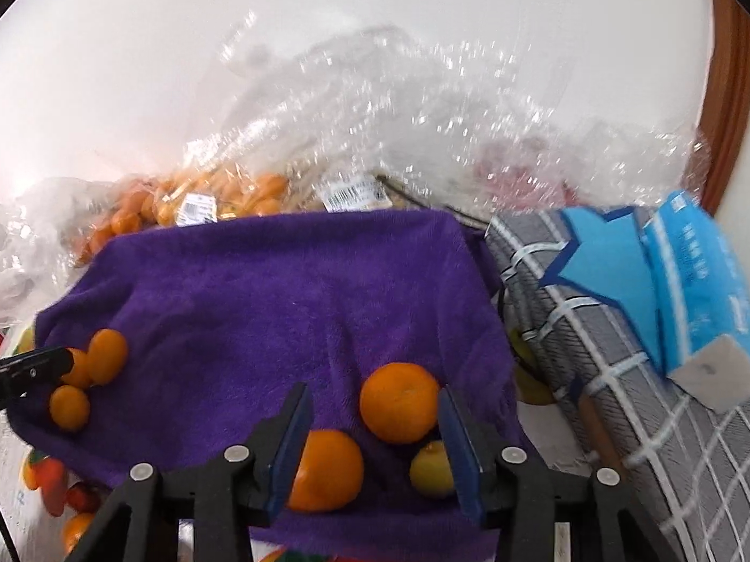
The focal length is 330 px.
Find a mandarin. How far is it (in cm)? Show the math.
Location: (400, 403)
Endpoints: (393, 444), (403, 363)
Span in the image = √((403 - 393)² + (444 - 363)²) = 82 px
True span ≈ 4.0 cm
Distance = focal length × true span / span in the image = 330 × 4.0 / 82 = 16.1 cm
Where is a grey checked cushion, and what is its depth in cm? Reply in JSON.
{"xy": [635, 372], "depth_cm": 13.1}
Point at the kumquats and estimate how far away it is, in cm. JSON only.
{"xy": [108, 355], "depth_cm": 17.4}
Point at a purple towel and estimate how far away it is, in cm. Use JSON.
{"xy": [283, 287], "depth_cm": 23.5}
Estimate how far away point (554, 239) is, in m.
0.187
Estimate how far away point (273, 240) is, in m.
0.247
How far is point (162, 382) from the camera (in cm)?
18.5
